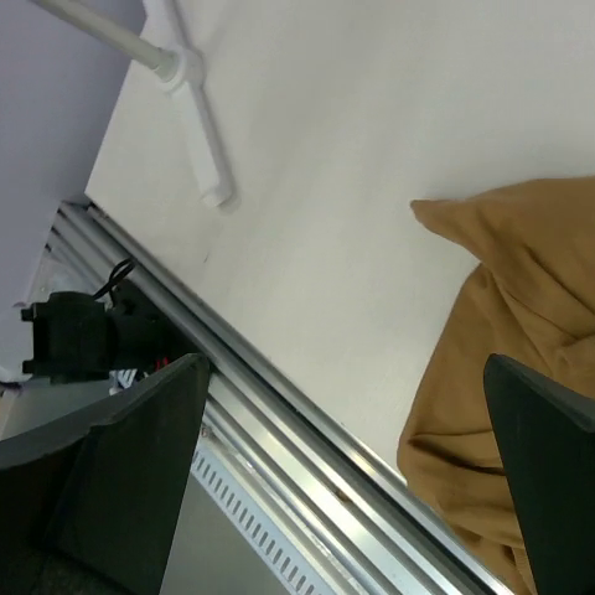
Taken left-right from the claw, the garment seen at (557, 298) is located 131 millimeters right.
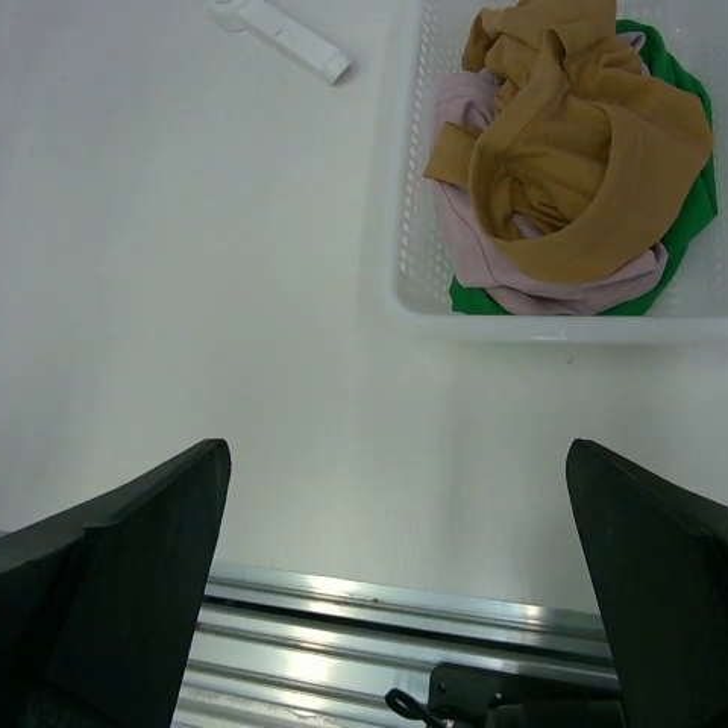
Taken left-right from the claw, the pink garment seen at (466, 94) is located 50 millimeters right.
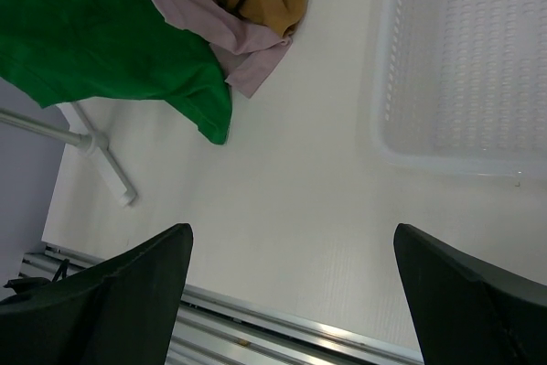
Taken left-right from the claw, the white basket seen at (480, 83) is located 210 millimeters right.
